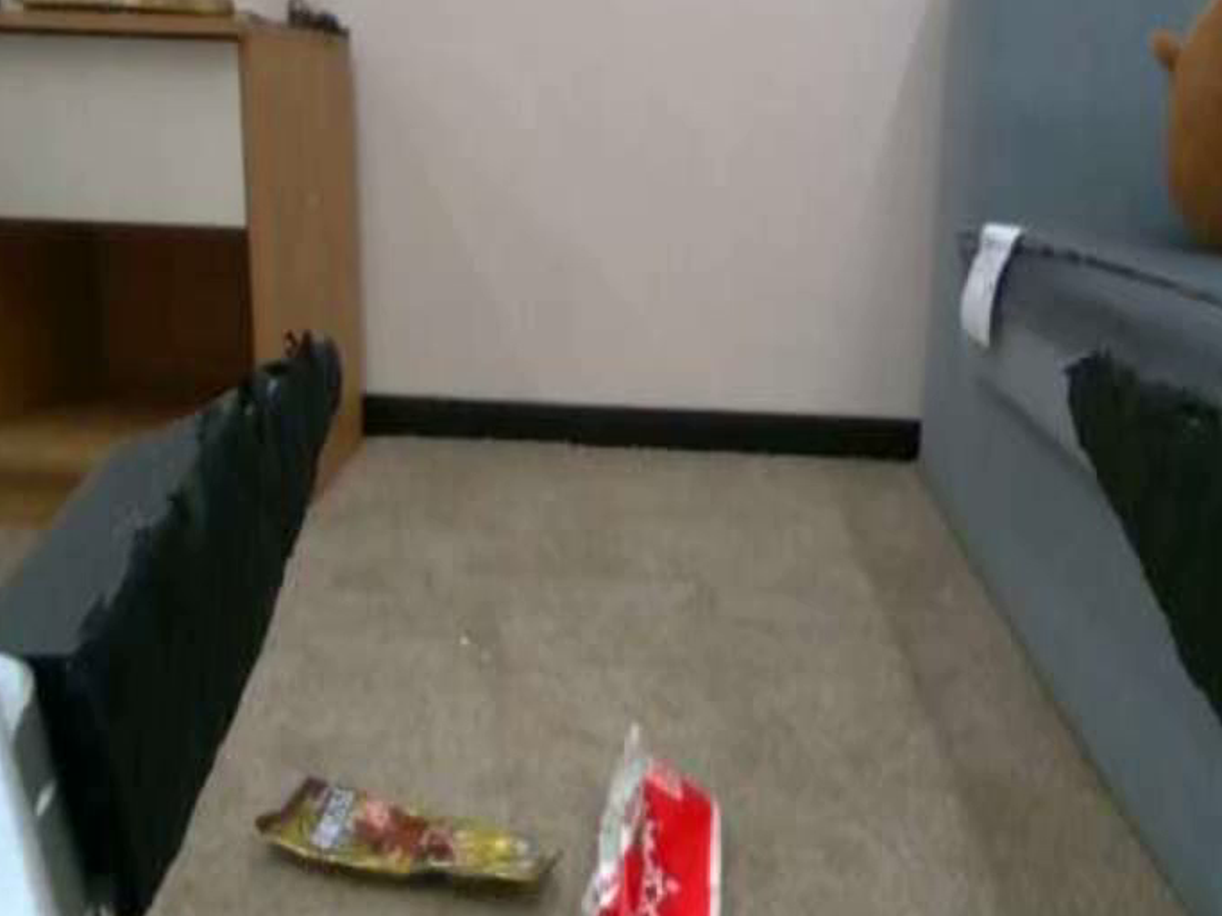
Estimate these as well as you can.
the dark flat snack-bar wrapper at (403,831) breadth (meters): 0.05
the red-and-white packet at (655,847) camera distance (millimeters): 599
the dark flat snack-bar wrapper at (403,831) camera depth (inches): 25
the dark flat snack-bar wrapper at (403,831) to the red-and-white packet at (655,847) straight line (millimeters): 183
